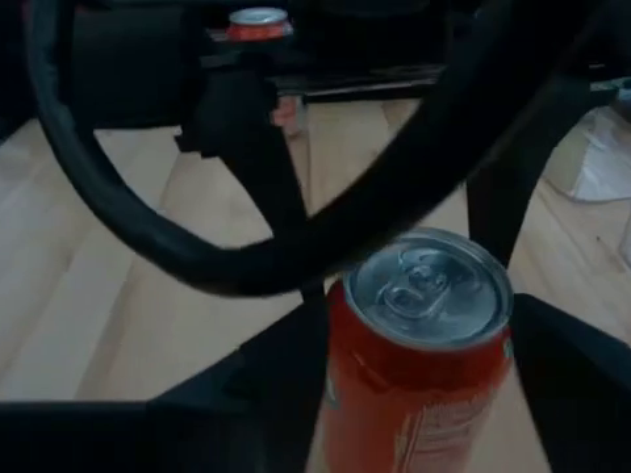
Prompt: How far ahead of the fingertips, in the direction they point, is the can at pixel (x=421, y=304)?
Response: About 2.1 centimeters along the axis.

